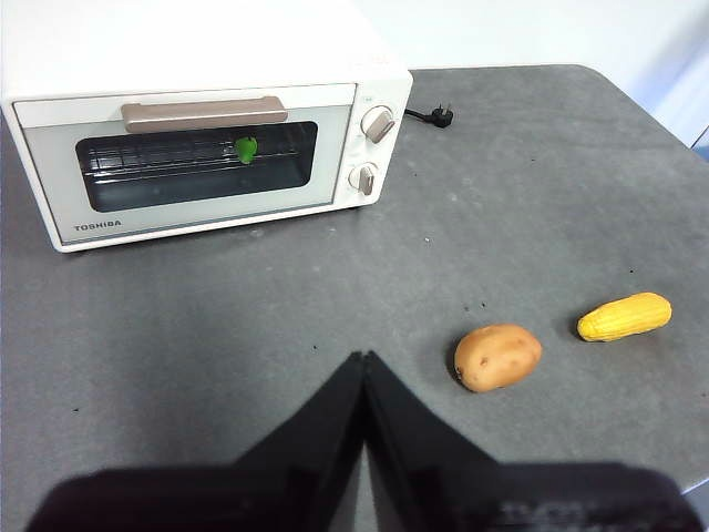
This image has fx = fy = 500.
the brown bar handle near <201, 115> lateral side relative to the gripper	left
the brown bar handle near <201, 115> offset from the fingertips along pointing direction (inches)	12.9
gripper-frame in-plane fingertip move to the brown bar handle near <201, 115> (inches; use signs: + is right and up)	-5.3, 1.7
